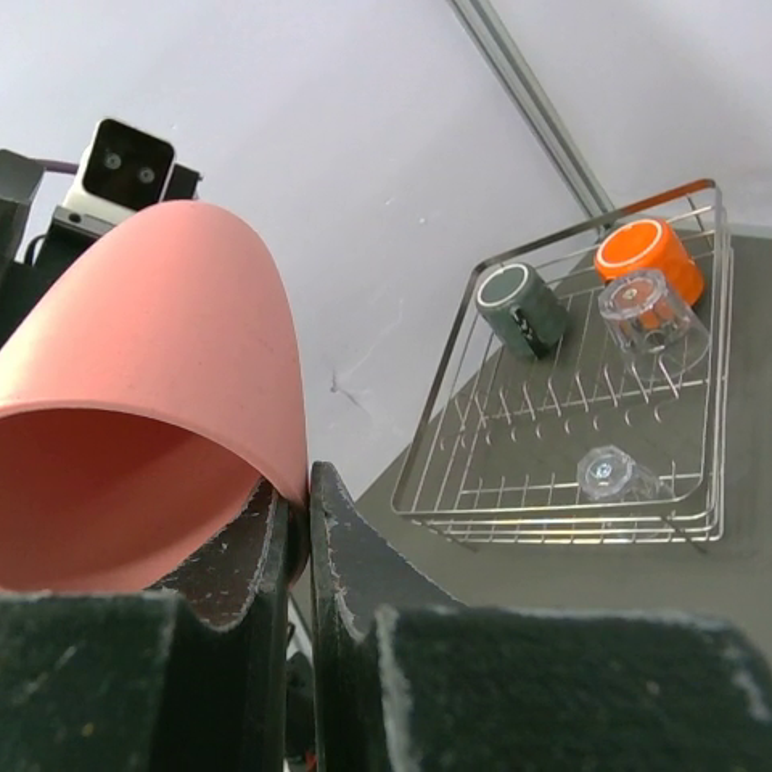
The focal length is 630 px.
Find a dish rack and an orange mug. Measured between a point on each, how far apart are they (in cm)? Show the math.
Dish rack: at (509, 425), depth: about 76.4 cm
Orange mug: at (642, 245), depth: about 66.8 cm
Gap across the image: about 22.9 cm
Depth gap = 76.4 - 66.8 = 9.6 cm
Distance = sqrt(gap across the image^2 + depth gap^2) = sqrt(22.9^2 + 9.6^2) = 24.8 cm
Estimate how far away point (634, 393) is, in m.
0.665
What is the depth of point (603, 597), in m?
0.565
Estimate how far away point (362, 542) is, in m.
0.097
